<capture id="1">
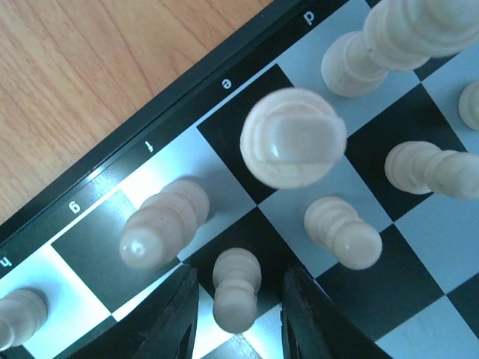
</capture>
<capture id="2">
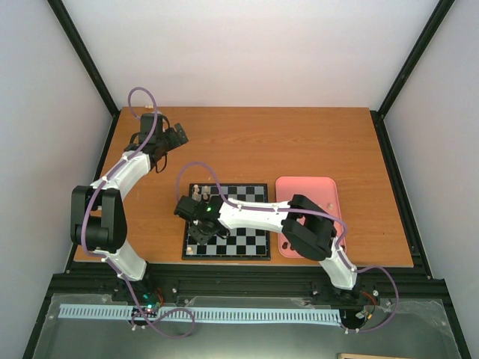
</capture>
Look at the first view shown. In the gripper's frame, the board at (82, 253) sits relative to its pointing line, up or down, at 7 millimetres up.
